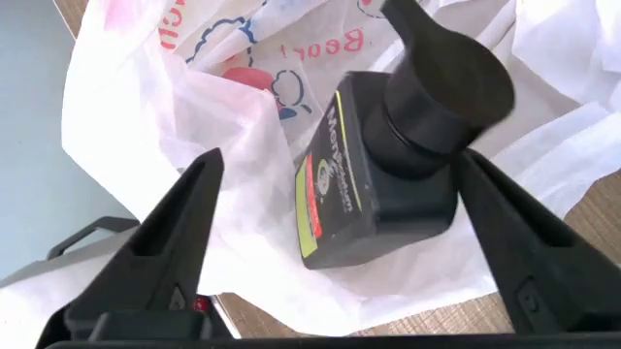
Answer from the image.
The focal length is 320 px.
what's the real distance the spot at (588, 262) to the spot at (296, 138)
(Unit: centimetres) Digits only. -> 16.3
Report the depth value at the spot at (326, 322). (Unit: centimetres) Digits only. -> 17.9
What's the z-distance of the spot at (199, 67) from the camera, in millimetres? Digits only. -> 193
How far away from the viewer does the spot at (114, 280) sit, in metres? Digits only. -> 0.070
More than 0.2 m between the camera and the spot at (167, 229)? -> nope
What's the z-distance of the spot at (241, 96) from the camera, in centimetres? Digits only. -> 19.1
